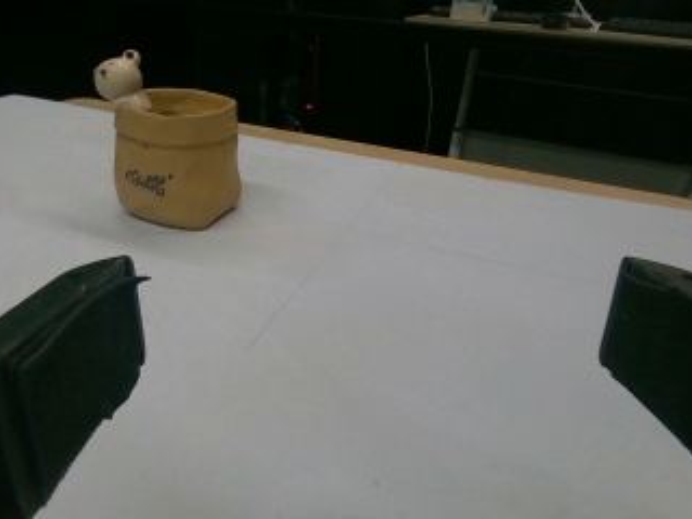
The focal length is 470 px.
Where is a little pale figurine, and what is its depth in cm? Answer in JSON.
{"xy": [117, 76], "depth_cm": 28.0}
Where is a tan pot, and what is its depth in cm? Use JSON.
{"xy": [176, 163], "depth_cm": 29.0}
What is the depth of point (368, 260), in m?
0.294
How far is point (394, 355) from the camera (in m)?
0.222
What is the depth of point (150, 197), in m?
0.306
